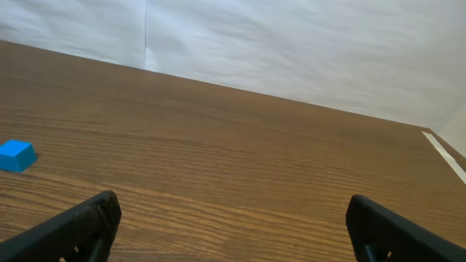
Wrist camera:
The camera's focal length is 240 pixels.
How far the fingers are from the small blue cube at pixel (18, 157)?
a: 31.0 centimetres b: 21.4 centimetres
a

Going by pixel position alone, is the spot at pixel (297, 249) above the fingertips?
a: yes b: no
b

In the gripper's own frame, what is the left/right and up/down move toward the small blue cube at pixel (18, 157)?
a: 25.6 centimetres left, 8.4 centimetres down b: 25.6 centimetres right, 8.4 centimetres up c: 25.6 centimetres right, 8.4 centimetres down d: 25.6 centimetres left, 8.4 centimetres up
a

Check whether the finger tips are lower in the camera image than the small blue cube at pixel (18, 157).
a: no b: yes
b

